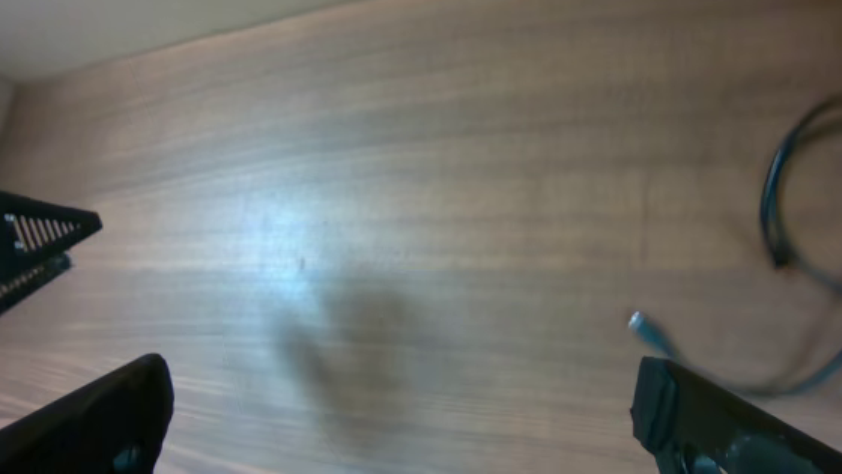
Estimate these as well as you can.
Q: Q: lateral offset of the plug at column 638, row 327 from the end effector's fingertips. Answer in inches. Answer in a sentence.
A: Centering the tool tip on the plug at column 638, row 327 calls for a sideways translation of 8.0 in to the right.
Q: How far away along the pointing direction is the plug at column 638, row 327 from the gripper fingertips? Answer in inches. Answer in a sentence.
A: Looking down the gripper's axis, the fingertips are behind the plug at column 638, row 327 by 11.1 in.
